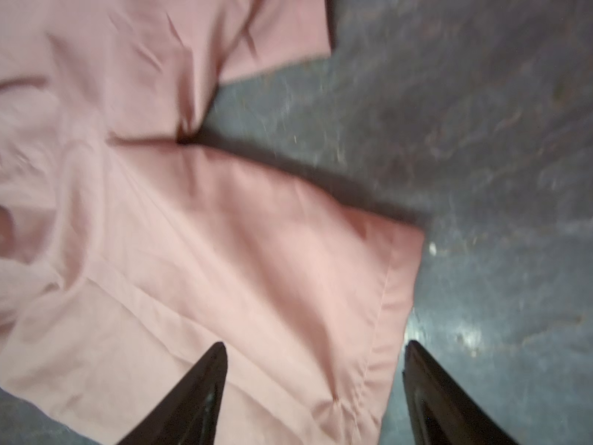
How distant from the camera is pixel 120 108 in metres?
0.190

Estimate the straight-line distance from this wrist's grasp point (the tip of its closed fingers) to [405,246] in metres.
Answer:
0.087

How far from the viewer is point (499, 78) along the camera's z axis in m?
0.129

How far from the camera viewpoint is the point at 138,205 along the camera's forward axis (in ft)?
0.688

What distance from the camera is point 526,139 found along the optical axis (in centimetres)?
12.8

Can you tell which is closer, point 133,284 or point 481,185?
point 481,185

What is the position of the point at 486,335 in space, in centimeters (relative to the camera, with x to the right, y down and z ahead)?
(11.6, 6.5, 14.7)

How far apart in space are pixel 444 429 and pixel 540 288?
0.398 feet

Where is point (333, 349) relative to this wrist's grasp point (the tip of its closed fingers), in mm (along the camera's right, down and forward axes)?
(21, 32, 75)

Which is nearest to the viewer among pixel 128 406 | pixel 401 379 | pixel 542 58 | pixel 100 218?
pixel 542 58

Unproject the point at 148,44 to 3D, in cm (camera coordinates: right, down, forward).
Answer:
(-10.7, -12.2, 18.6)

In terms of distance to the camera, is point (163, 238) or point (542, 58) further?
point (163, 238)

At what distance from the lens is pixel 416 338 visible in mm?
163

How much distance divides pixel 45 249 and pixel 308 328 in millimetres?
262

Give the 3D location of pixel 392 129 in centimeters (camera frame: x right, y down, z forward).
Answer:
(6.1, -5.5, 15.3)

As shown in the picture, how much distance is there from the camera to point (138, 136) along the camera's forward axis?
18.7 cm

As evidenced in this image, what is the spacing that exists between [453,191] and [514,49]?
0.077m

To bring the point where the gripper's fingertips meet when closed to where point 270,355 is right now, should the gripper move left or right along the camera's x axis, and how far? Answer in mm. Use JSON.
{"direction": "left", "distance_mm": 23}

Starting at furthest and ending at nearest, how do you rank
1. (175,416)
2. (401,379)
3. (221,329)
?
(221,329), (401,379), (175,416)

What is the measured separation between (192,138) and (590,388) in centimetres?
29.7

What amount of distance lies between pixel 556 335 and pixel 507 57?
0.148 m

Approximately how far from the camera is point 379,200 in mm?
160

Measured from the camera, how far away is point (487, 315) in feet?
0.477

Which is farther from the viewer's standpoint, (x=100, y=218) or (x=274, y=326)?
(x=100, y=218)

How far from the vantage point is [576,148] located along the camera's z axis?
0.397 feet

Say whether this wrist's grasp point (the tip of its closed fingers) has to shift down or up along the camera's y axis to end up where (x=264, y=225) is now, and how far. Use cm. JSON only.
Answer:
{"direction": "up", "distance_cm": 4.6}

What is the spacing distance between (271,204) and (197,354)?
0.138 meters
